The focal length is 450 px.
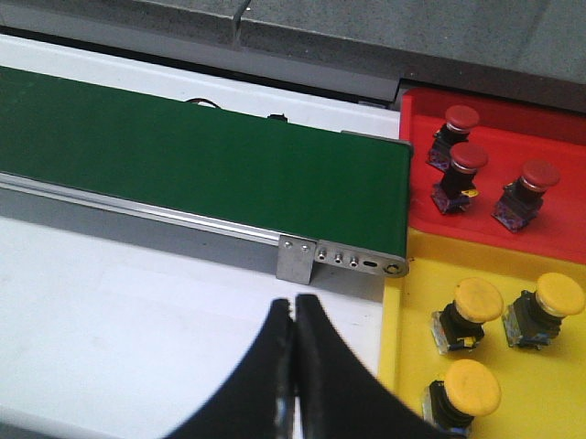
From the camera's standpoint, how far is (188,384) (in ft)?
1.218

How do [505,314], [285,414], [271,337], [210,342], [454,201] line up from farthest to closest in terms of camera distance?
[454,201] > [505,314] > [210,342] > [271,337] > [285,414]

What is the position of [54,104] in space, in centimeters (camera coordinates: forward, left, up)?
(47.4, 24.5, 10.9)

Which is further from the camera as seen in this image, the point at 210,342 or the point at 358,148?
the point at 358,148

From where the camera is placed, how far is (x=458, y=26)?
0.609 m

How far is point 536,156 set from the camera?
58.3 cm

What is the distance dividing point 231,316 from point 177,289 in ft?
0.195

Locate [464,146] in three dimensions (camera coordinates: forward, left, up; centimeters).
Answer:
(46.9, -18.1, 6.4)

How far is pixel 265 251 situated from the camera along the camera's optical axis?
46.2cm

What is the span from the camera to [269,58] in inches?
24.33

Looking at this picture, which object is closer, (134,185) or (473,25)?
(134,185)

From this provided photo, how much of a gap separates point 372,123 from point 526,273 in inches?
10.60

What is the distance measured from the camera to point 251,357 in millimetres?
85

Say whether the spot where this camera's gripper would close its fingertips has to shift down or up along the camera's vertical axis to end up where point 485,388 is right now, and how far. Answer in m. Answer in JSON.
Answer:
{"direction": "down", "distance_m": 0.089}

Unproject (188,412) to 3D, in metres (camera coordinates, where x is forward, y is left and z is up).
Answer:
(0.357, 0.080, -0.161)

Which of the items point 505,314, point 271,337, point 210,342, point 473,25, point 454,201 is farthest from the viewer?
point 473,25

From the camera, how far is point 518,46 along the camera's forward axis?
58.6cm

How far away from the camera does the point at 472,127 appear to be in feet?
1.641

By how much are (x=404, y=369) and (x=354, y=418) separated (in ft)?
1.162

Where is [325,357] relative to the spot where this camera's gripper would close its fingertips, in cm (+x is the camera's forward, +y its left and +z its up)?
(-3.3, -0.4, 0.5)

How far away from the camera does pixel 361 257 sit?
387mm

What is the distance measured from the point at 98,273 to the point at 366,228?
256 millimetres

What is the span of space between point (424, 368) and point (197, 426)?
1.208ft

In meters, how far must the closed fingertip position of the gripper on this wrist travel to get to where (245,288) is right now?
0.322

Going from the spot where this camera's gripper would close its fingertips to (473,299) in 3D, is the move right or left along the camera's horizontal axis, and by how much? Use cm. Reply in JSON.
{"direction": "right", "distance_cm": 13.9}

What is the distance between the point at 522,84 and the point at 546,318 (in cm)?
31.1

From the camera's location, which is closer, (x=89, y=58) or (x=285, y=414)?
(x=285, y=414)
